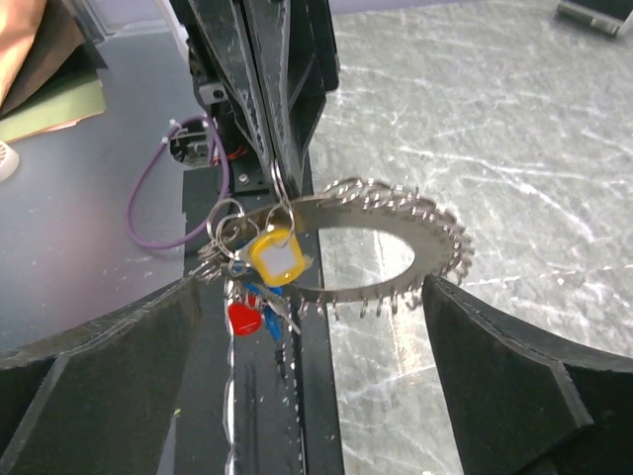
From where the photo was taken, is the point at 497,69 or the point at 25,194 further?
the point at 497,69

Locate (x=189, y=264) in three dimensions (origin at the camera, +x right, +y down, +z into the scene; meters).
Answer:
(-0.153, 0.033, 0.443)

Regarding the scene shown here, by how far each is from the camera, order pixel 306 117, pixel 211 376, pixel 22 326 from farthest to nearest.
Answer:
pixel 22 326 > pixel 211 376 > pixel 306 117

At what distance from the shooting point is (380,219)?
178 mm

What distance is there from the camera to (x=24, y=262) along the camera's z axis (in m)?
0.455

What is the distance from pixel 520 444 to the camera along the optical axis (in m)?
0.076

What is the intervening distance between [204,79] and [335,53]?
0.075m

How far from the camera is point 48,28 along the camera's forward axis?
634mm

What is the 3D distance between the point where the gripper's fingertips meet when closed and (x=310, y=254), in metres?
0.300

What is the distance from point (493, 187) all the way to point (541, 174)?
0.220 ft

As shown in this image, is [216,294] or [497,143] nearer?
[216,294]

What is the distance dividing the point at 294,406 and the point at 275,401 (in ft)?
0.062

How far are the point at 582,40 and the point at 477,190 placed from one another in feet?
1.163

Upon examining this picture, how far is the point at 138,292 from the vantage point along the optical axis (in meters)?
0.431

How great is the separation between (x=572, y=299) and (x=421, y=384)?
0.617 ft

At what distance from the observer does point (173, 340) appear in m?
0.123

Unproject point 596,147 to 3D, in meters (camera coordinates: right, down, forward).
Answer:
(0.357, -0.115, 0.502)

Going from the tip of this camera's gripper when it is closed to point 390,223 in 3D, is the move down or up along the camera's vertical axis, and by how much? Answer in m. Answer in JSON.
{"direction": "up", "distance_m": 0.024}

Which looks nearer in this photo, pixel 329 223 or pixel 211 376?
pixel 329 223

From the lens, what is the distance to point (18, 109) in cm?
57.5

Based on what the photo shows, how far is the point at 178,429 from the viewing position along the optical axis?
14.23 inches

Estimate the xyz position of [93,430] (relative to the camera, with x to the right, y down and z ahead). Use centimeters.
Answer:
(-4.9, 4.2, 8.2)

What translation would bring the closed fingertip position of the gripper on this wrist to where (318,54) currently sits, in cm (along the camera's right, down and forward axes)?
(0.3, -11.3, 5.2)

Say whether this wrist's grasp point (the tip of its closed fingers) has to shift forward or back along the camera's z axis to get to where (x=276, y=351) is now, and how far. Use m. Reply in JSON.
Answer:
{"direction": "forward", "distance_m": 0.245}

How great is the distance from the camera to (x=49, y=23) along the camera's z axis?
642 millimetres

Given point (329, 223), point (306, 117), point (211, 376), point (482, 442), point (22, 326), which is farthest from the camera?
point (22, 326)

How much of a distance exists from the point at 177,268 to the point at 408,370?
27.5 centimetres
